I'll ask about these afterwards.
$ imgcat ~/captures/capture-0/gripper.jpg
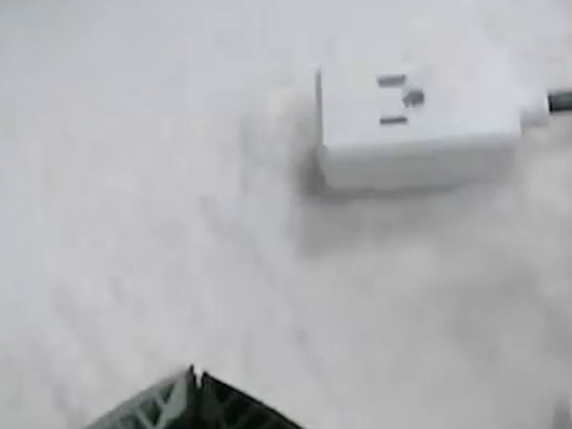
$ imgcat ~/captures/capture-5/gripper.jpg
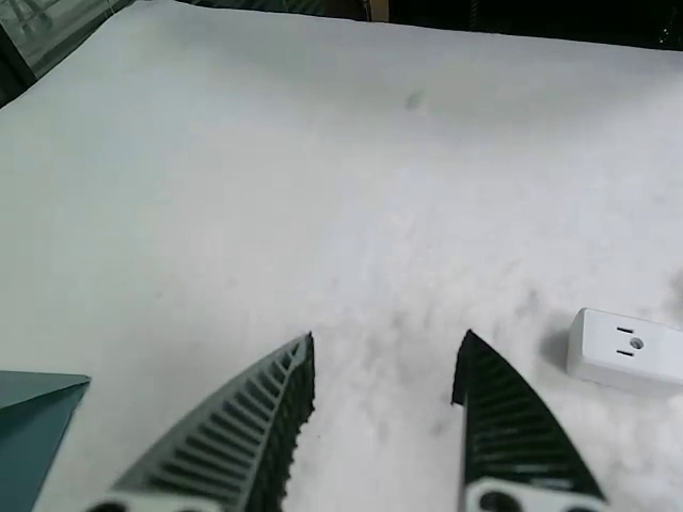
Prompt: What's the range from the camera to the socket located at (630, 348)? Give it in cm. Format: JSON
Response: {"estimate_cm": 21.9}

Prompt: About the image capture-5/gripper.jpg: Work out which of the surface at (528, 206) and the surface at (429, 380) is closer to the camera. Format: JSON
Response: {"estimate": "surface at (429, 380)"}

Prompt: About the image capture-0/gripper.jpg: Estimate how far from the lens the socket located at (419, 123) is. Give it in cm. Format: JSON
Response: {"estimate_cm": 19.3}

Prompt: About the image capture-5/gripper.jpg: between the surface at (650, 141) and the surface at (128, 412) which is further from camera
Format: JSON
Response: {"estimate": "surface at (650, 141)"}

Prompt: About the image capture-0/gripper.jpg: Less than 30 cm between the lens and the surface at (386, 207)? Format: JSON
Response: {"estimate": true}

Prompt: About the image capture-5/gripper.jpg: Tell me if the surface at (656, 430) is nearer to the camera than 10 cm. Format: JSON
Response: {"estimate": false}

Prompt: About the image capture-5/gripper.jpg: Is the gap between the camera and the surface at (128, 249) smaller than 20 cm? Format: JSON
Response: {"estimate": false}

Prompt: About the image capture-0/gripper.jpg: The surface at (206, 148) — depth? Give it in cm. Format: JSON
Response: {"estimate_cm": 23.6}

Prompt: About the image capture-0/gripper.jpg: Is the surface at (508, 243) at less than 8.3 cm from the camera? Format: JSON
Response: {"estimate": false}

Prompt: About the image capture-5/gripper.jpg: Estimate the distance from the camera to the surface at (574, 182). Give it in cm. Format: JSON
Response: {"estimate_cm": 31.1}

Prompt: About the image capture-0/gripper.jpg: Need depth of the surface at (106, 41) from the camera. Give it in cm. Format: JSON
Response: {"estimate_cm": 26.8}

